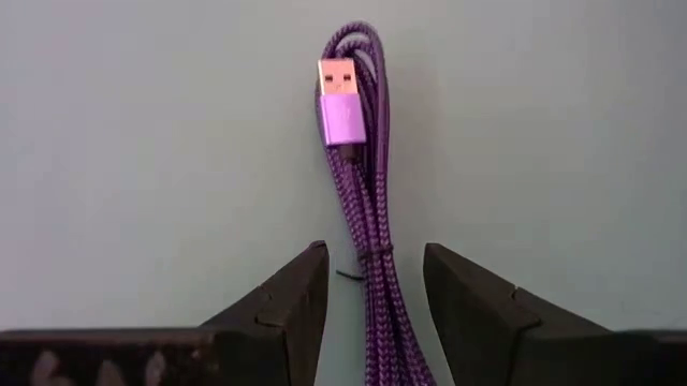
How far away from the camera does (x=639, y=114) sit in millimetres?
148

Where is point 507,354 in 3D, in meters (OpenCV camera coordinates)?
(0.029, 0.029, 0.062)

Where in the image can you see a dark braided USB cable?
[360, 161]

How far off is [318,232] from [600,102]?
132 mm

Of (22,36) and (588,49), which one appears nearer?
(22,36)

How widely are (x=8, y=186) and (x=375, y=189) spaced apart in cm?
12.2

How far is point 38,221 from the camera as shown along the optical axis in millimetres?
112

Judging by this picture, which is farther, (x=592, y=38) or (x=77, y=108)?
(x=592, y=38)

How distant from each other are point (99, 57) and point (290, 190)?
0.289 feet

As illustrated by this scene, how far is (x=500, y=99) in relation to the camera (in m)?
0.142

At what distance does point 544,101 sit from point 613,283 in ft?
0.249

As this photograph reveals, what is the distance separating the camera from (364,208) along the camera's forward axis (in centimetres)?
11.1

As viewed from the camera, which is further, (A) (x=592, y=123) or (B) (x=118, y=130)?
(A) (x=592, y=123)

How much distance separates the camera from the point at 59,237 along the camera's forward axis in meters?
0.112

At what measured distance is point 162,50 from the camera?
0.132 meters

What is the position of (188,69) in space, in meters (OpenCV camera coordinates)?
(-0.060, -0.048, 0.131)

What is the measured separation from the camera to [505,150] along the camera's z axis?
0.447ft

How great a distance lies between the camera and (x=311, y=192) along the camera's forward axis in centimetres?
12.4
